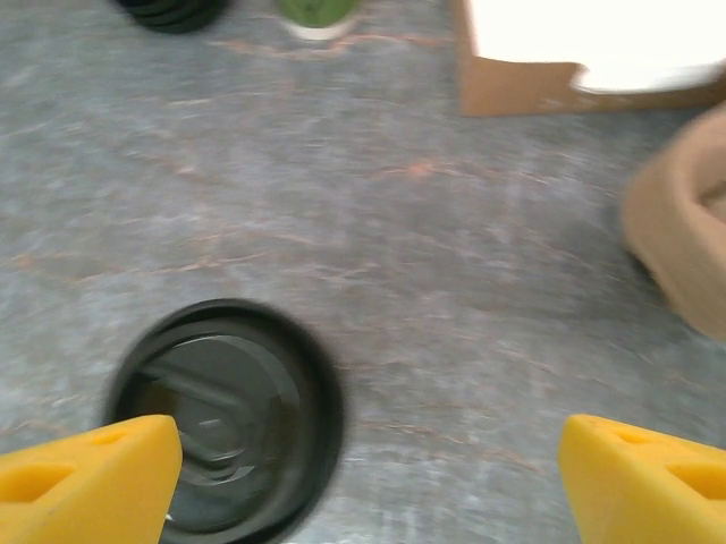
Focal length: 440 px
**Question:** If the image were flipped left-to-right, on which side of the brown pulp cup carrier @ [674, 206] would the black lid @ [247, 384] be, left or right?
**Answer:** right

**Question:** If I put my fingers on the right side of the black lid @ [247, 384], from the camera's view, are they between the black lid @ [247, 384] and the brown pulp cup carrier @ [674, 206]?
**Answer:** yes

